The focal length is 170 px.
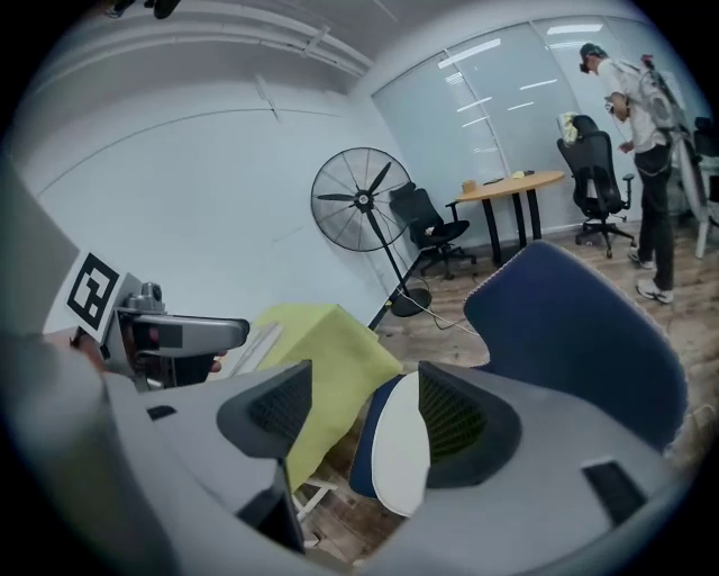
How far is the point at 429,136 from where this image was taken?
1.747 meters

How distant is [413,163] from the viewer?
2087 millimetres

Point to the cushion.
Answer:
(399,444)

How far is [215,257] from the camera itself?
2.489 feet

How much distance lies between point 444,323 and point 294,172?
5.664 ft

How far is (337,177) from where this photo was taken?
1.200m

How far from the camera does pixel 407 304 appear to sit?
1727 mm

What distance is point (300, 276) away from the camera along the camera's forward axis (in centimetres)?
114.9

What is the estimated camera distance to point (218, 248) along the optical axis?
2.542 ft

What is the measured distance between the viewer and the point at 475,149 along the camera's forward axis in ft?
4.999

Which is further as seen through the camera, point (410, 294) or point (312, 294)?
point (410, 294)

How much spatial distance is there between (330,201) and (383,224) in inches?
18.89

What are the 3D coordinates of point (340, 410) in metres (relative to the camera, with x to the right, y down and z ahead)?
(-0.062, 0.392, 0.460)

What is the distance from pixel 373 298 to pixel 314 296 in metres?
0.680

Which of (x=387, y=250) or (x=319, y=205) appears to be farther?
(x=387, y=250)

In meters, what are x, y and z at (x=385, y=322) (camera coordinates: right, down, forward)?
(0.251, 0.377, 1.674)

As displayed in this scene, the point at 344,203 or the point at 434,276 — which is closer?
the point at 344,203

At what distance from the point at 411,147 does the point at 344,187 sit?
5.289 feet
